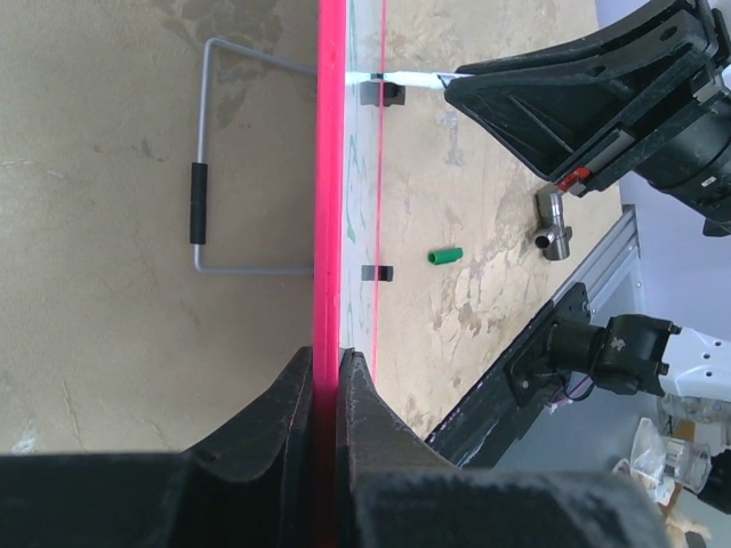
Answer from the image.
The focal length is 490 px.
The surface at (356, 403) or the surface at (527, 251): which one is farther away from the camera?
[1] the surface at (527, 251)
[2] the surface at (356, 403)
[1] the surface at (527, 251)
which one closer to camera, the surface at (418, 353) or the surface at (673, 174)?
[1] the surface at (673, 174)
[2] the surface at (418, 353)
[1] the surface at (673, 174)
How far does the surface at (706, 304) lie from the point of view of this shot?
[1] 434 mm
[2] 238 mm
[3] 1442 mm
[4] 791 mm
[4] 791 mm
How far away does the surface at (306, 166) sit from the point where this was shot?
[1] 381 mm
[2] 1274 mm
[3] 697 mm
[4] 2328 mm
[1] 381 mm
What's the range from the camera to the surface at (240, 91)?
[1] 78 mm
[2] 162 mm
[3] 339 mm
[3] 339 mm
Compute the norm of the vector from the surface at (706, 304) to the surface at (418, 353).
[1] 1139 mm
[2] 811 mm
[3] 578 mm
[3] 578 mm
